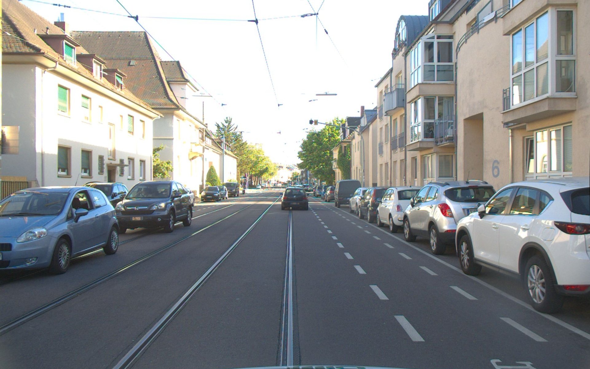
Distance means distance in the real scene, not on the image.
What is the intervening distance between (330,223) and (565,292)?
1426cm

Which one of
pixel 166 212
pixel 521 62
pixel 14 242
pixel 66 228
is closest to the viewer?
pixel 14 242

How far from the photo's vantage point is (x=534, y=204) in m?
6.89

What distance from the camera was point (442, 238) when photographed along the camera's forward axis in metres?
11.4

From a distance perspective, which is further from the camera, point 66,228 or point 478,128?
point 478,128

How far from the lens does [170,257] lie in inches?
405

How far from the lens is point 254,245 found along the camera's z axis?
12645 millimetres

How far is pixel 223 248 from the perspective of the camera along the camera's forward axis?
11.9 m

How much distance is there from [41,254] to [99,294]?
193cm

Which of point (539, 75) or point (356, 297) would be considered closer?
point (356, 297)

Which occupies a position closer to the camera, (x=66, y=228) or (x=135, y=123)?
(x=66, y=228)

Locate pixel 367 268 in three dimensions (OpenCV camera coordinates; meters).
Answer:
(1.29, 1.57, 9.42)

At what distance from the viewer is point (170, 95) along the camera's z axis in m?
49.7

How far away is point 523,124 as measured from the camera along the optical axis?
1574cm

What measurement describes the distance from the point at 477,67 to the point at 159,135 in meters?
35.2

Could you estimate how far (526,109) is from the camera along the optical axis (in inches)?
527

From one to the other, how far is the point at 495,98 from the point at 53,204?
14.6 metres

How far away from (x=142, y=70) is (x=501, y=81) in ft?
136

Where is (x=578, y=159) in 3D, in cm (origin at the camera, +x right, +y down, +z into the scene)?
(683, -52, 1219)

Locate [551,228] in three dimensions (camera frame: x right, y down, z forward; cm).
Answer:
(316, 56, 623)

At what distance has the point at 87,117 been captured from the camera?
1103 inches

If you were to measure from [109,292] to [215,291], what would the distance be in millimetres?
1469

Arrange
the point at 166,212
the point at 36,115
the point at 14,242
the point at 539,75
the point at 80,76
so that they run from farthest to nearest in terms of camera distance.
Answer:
the point at 80,76, the point at 36,115, the point at 166,212, the point at 539,75, the point at 14,242
